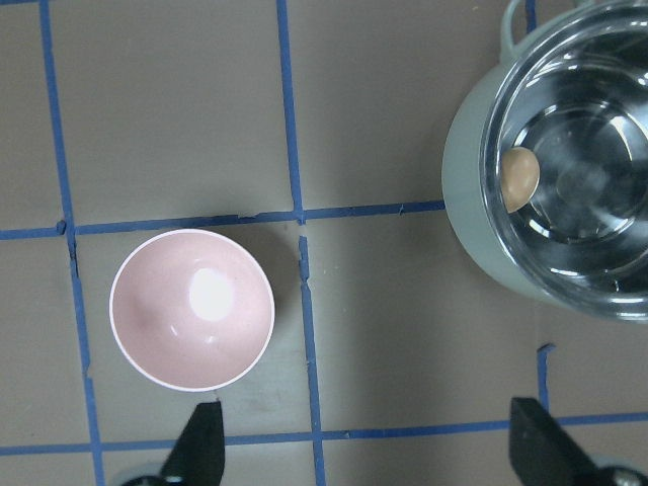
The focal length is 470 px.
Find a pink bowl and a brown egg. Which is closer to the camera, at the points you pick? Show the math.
Pink bowl: at (192, 304), depth: about 49.2 cm
Brown egg: at (520, 167), depth: about 42.4 cm
Comparison: 42.4 < 49.2
Closer to the camera: brown egg
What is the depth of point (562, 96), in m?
0.428
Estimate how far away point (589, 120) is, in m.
0.431
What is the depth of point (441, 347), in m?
0.504
